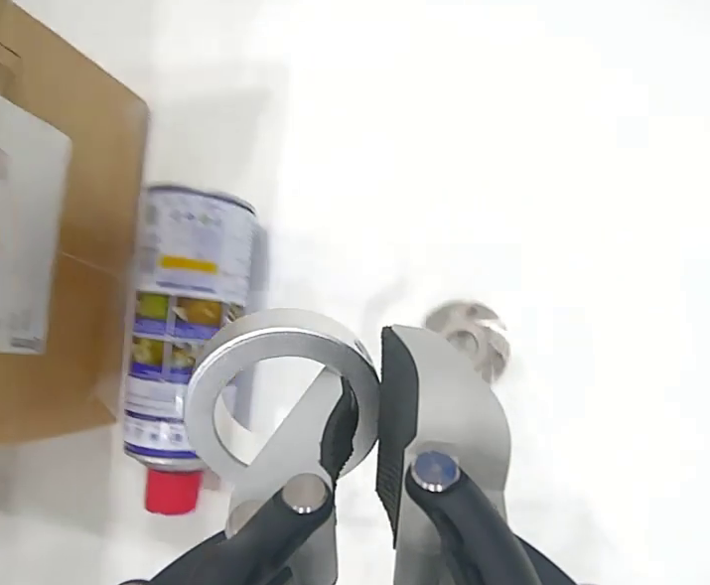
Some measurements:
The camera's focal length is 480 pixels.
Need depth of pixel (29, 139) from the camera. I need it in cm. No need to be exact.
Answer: 27
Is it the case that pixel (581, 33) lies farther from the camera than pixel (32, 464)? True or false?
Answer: false
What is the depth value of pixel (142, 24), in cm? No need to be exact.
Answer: 38
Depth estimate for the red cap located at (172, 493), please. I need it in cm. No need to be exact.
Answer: 29
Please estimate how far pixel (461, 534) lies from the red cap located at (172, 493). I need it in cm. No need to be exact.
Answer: 27
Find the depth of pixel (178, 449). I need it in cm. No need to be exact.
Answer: 27
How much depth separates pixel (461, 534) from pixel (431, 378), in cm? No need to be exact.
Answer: 3
